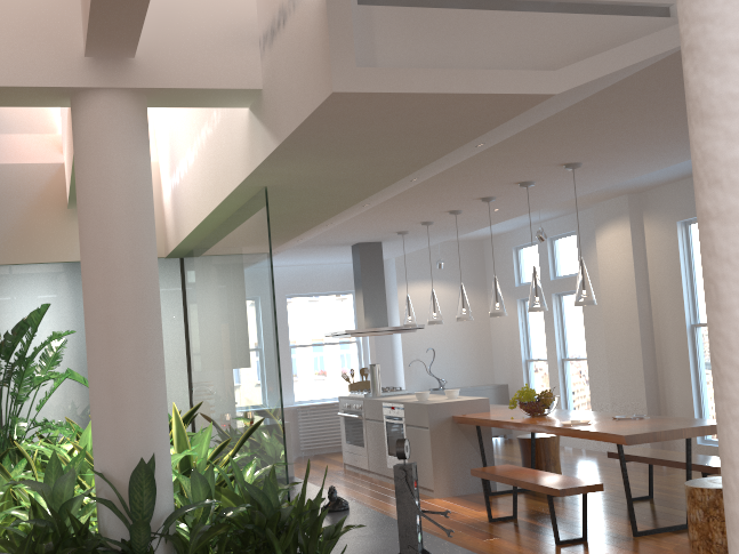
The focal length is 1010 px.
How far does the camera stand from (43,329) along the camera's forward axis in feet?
27.7

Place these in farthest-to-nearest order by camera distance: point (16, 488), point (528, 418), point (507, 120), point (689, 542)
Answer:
point (528, 418), point (689, 542), point (16, 488), point (507, 120)

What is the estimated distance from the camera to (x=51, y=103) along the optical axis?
4622mm

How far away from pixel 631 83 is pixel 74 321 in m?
5.38

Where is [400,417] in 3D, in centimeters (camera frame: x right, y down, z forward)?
(30, 134, 963)

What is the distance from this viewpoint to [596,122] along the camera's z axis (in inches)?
223

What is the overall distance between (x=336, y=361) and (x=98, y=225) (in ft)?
31.3

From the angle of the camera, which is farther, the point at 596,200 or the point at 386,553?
the point at 596,200

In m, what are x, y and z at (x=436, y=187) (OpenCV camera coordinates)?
(0.51, -0.67, 7.63)

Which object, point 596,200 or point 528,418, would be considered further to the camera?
point 596,200

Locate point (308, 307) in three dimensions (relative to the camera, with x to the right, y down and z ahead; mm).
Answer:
(-820, 421, 13821)

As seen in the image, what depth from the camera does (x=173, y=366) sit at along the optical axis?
871 cm

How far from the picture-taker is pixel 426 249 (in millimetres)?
13668

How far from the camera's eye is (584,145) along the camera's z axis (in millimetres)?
6328

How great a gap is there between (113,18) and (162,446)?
1.79 m

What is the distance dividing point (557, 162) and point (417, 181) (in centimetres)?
99

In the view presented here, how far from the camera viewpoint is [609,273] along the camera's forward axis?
10.6 meters

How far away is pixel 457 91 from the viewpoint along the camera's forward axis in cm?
369

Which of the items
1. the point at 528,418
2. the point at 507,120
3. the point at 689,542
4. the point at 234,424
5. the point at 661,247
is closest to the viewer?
the point at 507,120

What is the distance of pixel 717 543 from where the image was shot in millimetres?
5738

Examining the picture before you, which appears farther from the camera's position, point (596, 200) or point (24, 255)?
point (596, 200)

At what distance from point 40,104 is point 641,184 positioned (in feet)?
21.0

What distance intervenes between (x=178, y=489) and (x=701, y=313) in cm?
598
